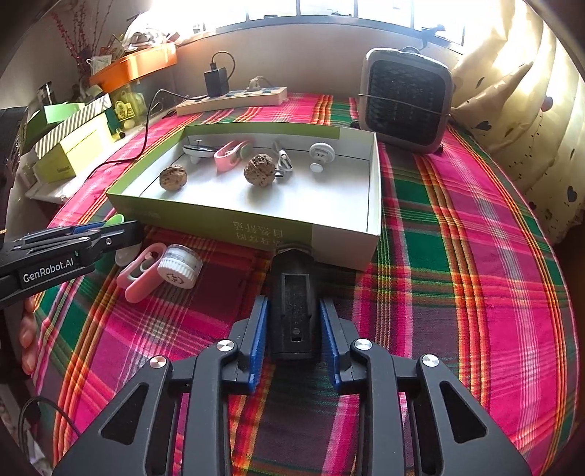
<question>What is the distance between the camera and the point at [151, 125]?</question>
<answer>44.6 centimeters</answer>
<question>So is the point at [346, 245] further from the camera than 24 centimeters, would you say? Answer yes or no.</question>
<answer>No</answer>
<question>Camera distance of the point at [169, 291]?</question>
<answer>13.8 centimeters</answer>
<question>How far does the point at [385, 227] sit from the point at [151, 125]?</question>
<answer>60.4 centimeters</answer>
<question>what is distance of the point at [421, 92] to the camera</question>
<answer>18.2 centimeters</answer>
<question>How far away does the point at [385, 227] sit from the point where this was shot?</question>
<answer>16.6 centimeters</answer>
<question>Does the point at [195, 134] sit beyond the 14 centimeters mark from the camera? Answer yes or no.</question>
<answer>Yes</answer>
